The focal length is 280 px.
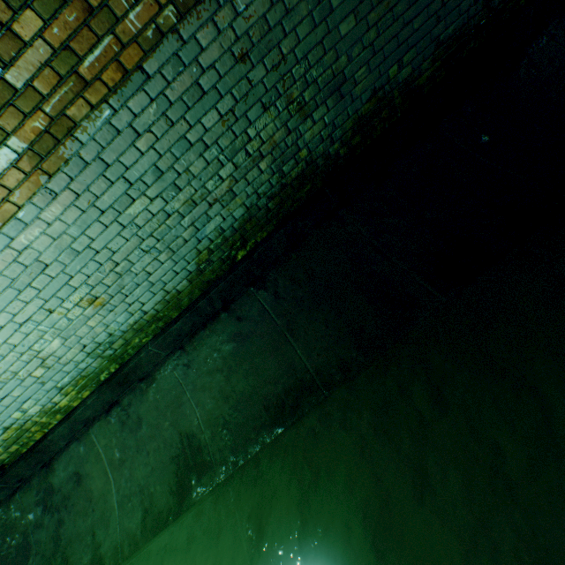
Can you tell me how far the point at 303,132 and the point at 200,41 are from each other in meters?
1.00

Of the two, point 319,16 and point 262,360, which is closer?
point 319,16

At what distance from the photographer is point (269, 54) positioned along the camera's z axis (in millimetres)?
2051

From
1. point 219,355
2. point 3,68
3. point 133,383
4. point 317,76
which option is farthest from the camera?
point 133,383

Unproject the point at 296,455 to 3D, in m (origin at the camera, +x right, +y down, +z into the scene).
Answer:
(0.12, 1.48, 2.42)

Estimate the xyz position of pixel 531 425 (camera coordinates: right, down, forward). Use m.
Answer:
(1.57, 0.90, 1.78)

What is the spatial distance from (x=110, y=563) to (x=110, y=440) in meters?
1.07

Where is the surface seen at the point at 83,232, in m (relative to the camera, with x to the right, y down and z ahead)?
(-1.56, -0.39, 2.21)

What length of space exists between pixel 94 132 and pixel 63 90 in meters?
0.25

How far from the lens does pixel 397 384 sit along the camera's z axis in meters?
2.29

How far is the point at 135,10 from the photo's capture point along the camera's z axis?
5.35 ft

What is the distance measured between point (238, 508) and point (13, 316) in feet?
8.23

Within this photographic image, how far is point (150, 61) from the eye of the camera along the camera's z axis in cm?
179

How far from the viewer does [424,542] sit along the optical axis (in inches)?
69.6

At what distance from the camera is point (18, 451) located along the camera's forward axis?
10.7ft

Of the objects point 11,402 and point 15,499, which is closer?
point 11,402

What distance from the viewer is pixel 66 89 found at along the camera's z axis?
66.9 inches

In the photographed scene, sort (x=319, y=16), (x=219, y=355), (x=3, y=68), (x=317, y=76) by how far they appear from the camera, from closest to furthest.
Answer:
(x=3, y=68) → (x=319, y=16) → (x=317, y=76) → (x=219, y=355)

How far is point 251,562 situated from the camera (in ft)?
7.20

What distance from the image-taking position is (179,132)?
6.88 ft

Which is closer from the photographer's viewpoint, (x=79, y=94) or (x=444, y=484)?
(x=79, y=94)

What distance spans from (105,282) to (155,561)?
259 centimetres

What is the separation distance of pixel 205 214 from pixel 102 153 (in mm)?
859
